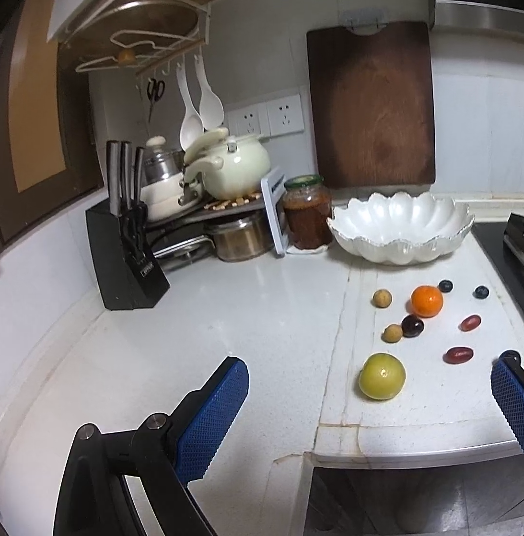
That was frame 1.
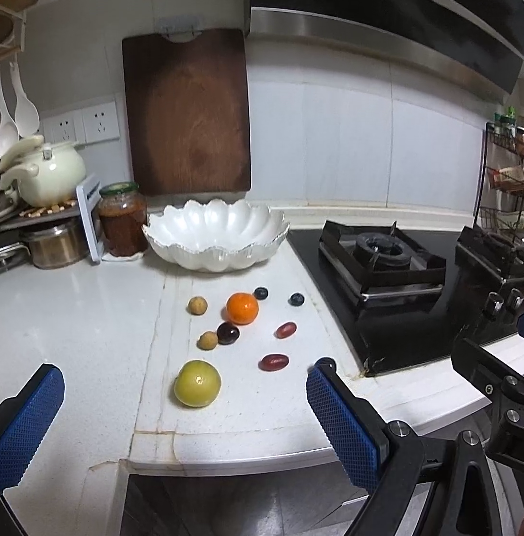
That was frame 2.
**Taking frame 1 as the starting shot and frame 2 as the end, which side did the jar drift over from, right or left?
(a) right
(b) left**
(a)

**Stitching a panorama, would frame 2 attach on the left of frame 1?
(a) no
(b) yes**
(a)

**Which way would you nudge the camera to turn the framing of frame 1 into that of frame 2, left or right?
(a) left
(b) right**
(b)

